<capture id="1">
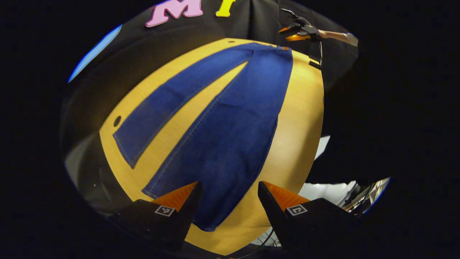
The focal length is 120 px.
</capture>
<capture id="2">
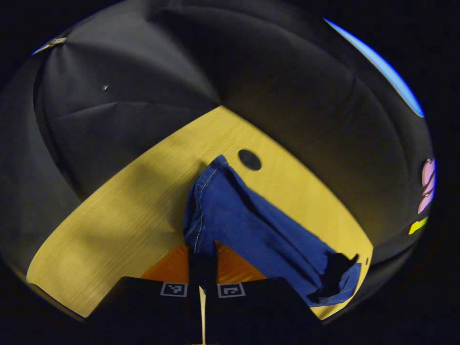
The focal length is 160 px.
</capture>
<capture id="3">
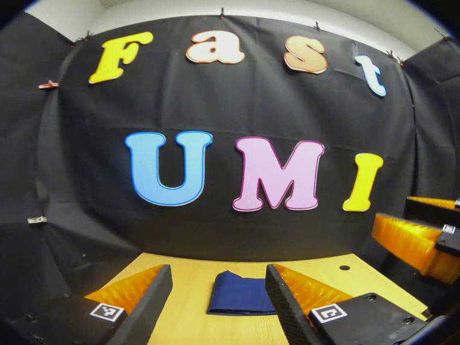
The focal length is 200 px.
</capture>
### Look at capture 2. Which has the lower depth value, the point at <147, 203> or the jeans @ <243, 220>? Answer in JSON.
{"value": "point at <147, 203>"}

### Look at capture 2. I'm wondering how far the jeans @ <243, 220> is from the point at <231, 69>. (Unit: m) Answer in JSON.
{"value_m": 0.306}

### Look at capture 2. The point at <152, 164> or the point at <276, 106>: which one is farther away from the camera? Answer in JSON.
{"value": "point at <276, 106>"}

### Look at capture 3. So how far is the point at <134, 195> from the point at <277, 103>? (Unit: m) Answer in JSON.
{"value_m": 0.645}

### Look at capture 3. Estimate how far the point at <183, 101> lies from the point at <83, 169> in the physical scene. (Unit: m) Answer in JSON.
{"value_m": 0.542}

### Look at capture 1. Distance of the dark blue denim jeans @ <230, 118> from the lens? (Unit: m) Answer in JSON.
{"value_m": 0.278}

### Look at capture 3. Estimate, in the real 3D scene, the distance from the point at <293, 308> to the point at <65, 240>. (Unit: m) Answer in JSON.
{"value_m": 0.933}

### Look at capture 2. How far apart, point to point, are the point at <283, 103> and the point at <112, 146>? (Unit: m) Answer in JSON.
{"value_m": 0.416}

